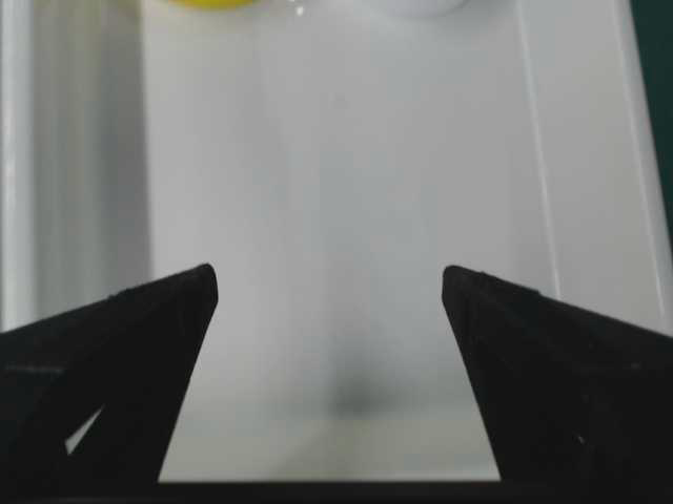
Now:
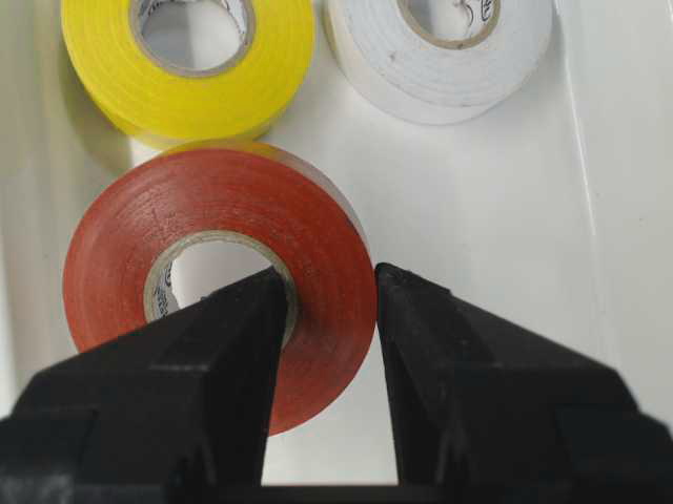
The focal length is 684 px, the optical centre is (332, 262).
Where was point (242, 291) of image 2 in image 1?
on the gripper
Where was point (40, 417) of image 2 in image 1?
on the gripper
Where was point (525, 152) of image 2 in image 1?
[481, 48]
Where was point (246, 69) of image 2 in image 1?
out of view
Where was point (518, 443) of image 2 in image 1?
on the gripper
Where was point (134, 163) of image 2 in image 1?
[148, 5]
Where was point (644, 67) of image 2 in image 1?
out of view
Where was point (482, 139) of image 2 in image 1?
[445, 32]
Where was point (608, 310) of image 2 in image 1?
[547, 184]
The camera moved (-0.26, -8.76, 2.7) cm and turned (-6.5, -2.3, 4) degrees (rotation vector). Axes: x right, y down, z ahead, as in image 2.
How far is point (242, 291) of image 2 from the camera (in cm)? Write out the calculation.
Same point in image 1: it moves with the camera, so can't triangulate
Depth ≈ 12.8 cm
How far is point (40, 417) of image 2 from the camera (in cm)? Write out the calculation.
Same point in image 1: it moves with the camera, so can't triangulate
Depth ≈ 7.5 cm
